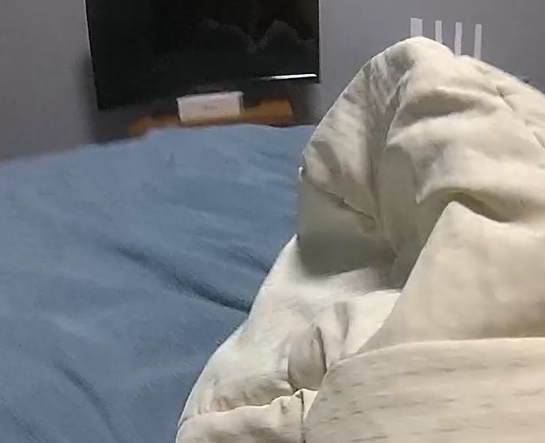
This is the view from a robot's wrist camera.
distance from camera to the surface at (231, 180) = 0.604 meters
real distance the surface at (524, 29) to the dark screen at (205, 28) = 1.031 meters
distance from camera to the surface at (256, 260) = 0.420 meters
